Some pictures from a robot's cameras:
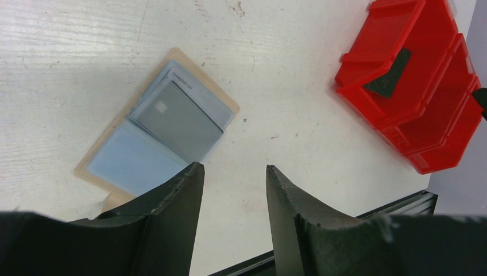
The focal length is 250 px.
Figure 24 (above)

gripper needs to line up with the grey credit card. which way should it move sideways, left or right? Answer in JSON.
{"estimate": "left"}
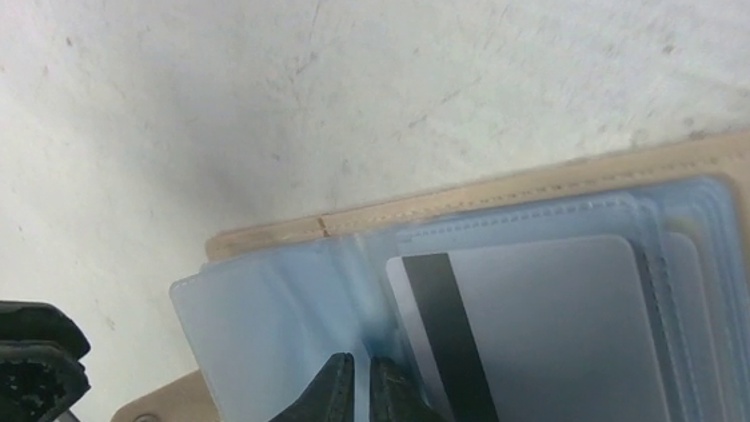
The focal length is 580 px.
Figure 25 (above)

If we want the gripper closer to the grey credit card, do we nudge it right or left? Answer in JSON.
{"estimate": "right"}
